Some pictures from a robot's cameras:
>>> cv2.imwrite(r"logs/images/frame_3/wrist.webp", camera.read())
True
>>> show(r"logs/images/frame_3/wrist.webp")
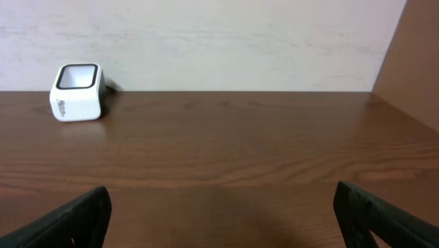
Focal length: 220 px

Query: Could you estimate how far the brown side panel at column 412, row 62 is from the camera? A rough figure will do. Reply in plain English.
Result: Looking through the camera, the brown side panel at column 412, row 62 is about 21 in away.
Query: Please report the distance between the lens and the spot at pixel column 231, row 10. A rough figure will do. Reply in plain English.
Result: The scene depth at the spot at pixel column 231, row 10 is 20 in.
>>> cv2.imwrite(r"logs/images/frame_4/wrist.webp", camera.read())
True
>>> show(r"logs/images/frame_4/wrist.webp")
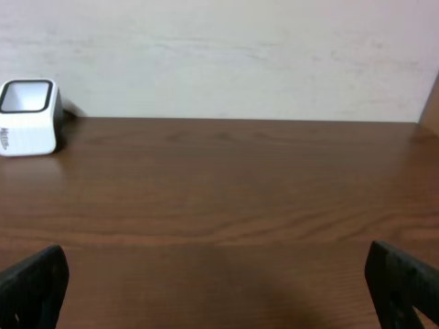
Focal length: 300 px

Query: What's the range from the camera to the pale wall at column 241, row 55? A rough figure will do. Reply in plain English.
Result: The depth of the pale wall at column 241, row 55 is 22 in.
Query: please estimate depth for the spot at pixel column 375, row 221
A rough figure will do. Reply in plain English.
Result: The depth of the spot at pixel column 375, row 221 is 15 in.
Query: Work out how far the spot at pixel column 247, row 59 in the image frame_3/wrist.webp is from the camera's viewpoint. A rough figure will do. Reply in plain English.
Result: Seen from the camera, the spot at pixel column 247, row 59 in the image frame_3/wrist.webp lies at a depth of 23 in.
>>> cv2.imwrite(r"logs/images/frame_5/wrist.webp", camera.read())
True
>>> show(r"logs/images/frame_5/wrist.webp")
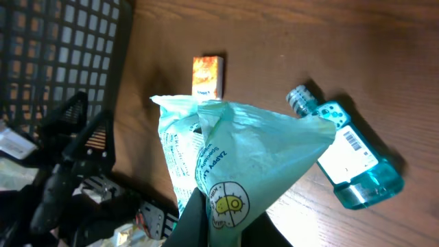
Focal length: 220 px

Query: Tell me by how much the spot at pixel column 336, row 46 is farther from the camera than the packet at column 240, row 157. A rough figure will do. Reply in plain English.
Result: Along the viewing axis, the spot at pixel column 336, row 46 lies beyond the packet at column 240, row 157 by 9 in.
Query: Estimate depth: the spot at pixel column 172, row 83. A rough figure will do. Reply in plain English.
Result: Looking through the camera, the spot at pixel column 172, row 83 is about 18 in away.
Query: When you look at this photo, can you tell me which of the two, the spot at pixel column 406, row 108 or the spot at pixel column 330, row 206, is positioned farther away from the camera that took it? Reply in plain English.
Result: When the spot at pixel column 406, row 108 and the spot at pixel column 330, row 206 are compared by camera distance, the farther is the spot at pixel column 330, row 206.
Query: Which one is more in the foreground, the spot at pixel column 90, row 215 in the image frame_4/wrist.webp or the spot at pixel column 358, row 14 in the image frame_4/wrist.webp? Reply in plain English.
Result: Comparing the spot at pixel column 90, row 215 in the image frame_4/wrist.webp with the spot at pixel column 358, row 14 in the image frame_4/wrist.webp, the nearer to the camera is the spot at pixel column 90, row 215 in the image frame_4/wrist.webp.
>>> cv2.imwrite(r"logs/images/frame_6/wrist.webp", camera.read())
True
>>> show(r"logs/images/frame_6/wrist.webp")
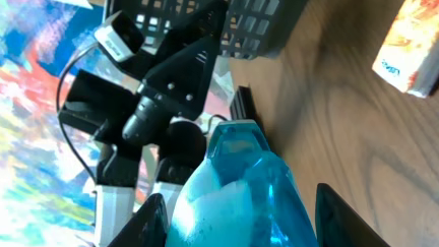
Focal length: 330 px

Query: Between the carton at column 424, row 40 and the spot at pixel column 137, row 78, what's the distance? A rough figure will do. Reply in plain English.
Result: The distance of the carton at column 424, row 40 from the spot at pixel column 137, row 78 is about 11 in.
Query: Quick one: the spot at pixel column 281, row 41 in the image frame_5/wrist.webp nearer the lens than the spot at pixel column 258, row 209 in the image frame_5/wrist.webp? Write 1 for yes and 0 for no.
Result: 0
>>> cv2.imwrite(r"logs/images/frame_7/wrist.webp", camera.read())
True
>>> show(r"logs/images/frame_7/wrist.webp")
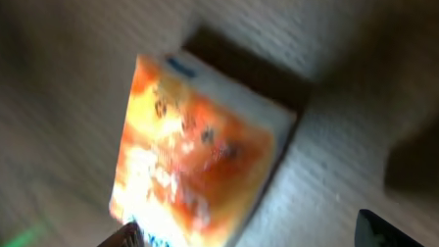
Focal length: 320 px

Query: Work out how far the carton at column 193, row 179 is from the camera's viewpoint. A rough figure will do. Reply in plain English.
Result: The scene depth at the carton at column 193, row 179 is 4 in.
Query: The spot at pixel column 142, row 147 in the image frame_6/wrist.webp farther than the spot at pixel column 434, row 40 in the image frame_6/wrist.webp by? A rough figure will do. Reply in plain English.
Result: Compared with the spot at pixel column 434, row 40 in the image frame_6/wrist.webp, the spot at pixel column 142, row 147 in the image frame_6/wrist.webp is farther from the lens by 9 in.
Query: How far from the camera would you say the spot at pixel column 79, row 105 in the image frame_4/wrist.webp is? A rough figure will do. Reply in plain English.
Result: The estimated depth of the spot at pixel column 79, row 105 in the image frame_4/wrist.webp from the camera is 22 in.
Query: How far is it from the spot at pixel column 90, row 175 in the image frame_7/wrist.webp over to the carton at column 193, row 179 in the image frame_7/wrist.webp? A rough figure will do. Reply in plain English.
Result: The distance of the spot at pixel column 90, row 175 in the image frame_7/wrist.webp from the carton at column 193, row 179 in the image frame_7/wrist.webp is about 4 in.
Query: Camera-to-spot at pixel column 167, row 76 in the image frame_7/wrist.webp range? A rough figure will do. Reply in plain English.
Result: Looking through the camera, the spot at pixel column 167, row 76 in the image frame_7/wrist.webp is about 4 in away.
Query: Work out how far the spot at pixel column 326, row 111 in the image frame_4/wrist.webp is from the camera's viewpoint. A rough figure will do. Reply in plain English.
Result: In camera coordinates, the spot at pixel column 326, row 111 in the image frame_4/wrist.webp has a depth of 25 in.
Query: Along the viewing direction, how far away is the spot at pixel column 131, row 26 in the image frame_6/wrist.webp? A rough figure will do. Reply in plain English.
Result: The distance between the lens and the spot at pixel column 131, row 26 in the image frame_6/wrist.webp is 14 in.
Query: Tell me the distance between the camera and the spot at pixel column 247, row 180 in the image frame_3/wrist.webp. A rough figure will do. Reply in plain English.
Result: Seen from the camera, the spot at pixel column 247, row 180 in the image frame_3/wrist.webp lies at a depth of 13 in.
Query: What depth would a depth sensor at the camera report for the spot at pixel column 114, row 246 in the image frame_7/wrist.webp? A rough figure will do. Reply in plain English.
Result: The spot at pixel column 114, row 246 in the image frame_7/wrist.webp is at a depth of 3 in.
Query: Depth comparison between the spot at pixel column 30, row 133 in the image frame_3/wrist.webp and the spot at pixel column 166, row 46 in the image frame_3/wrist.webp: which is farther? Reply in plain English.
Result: Between the spot at pixel column 30, row 133 in the image frame_3/wrist.webp and the spot at pixel column 166, row 46 in the image frame_3/wrist.webp, the object deeper in the scene is the spot at pixel column 166, row 46 in the image frame_3/wrist.webp.
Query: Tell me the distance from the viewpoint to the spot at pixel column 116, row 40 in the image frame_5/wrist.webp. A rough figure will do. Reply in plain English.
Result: Seen from the camera, the spot at pixel column 116, row 40 in the image frame_5/wrist.webp lies at a depth of 19 in.
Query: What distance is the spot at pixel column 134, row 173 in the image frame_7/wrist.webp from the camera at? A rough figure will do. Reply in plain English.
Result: From the lens, the spot at pixel column 134, row 173 in the image frame_7/wrist.webp is about 4 in away.
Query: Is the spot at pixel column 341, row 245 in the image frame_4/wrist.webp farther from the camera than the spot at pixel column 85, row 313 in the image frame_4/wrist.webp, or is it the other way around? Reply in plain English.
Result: Of the spot at pixel column 341, row 245 in the image frame_4/wrist.webp and the spot at pixel column 85, row 313 in the image frame_4/wrist.webp, the one with the larger depth is the spot at pixel column 341, row 245 in the image frame_4/wrist.webp.
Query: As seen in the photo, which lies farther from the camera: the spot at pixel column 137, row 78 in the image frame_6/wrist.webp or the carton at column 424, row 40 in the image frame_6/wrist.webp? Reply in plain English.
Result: Of the spot at pixel column 137, row 78 in the image frame_6/wrist.webp and the carton at column 424, row 40 in the image frame_6/wrist.webp, the one sitting further away is the spot at pixel column 137, row 78 in the image frame_6/wrist.webp.
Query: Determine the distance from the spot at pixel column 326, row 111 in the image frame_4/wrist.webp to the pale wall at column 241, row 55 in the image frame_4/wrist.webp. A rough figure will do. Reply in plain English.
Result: Taking depth into account, the spot at pixel column 326, row 111 in the image frame_4/wrist.webp and the pale wall at column 241, row 55 in the image frame_4/wrist.webp are 9 in apart.
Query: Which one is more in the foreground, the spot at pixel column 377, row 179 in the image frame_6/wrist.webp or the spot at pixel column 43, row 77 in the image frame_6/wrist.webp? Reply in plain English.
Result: The nearer to the camera, of the spot at pixel column 377, row 179 in the image frame_6/wrist.webp and the spot at pixel column 43, row 77 in the image frame_6/wrist.webp, is the spot at pixel column 377, row 179 in the image frame_6/wrist.webp.
